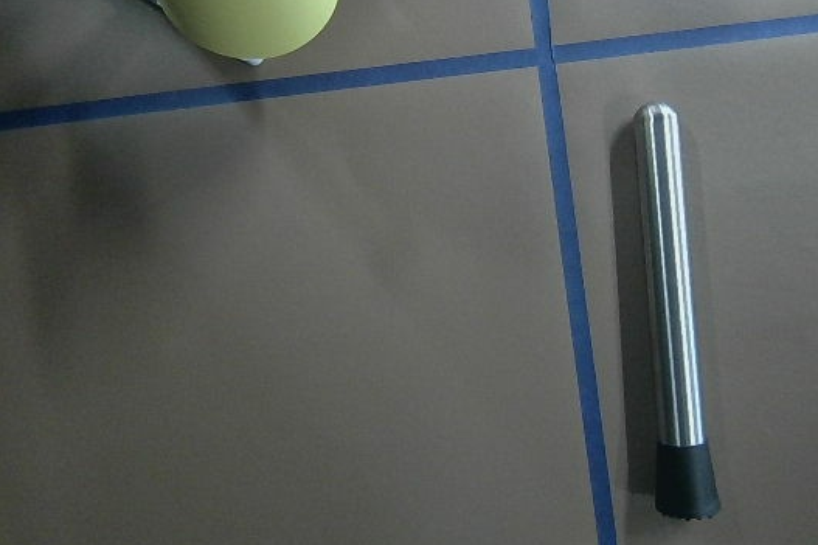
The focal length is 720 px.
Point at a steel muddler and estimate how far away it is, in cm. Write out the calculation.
Location: (668, 331)
Opposite edges: (665, 105), (688, 519)
Apparent size = √((688 − 665)² + (519 − 105)²) = 415 px
Physical size ≈ 20.6 cm
Distance = focal length × physical size ÷ apparent size = 720 × 20.6 ÷ 415 = 35.7 cm
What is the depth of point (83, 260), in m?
0.37
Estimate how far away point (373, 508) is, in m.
0.37
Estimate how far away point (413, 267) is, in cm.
37.8
